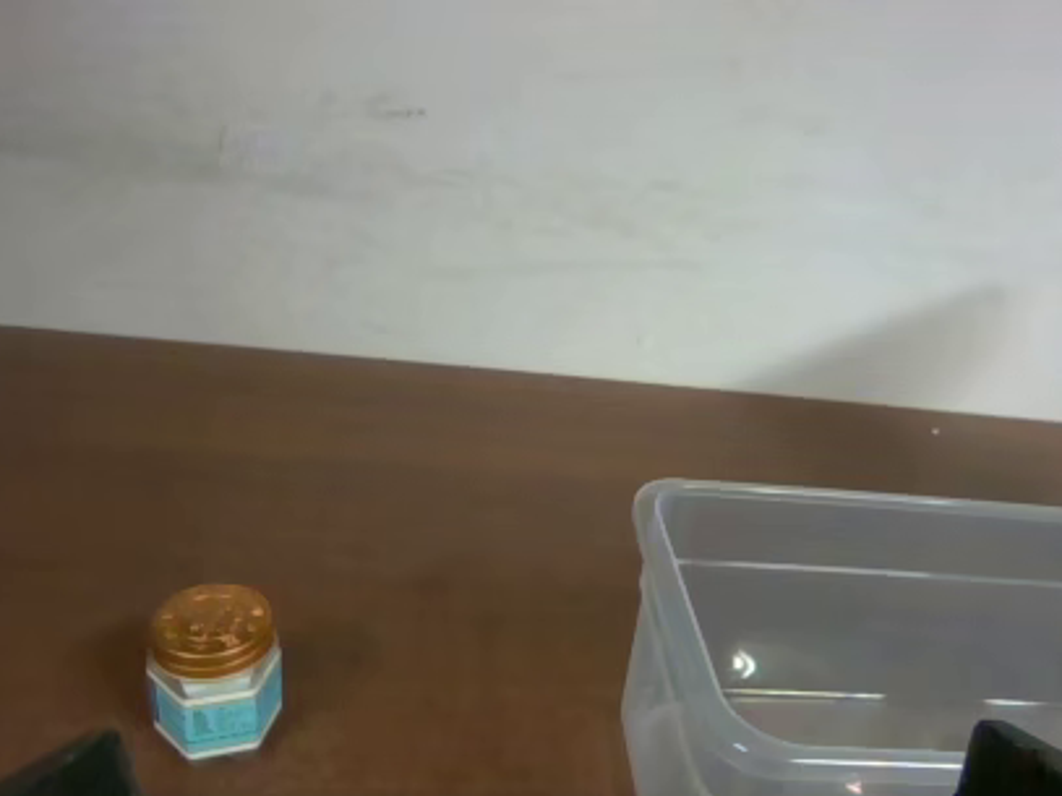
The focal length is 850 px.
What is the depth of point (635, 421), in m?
0.588
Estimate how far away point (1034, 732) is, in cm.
36.5
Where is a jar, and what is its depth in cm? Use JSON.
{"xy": [215, 651], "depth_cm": 27.5}
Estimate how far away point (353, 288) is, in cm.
59.4
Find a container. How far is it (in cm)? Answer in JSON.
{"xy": [862, 622], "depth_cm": 35.0}
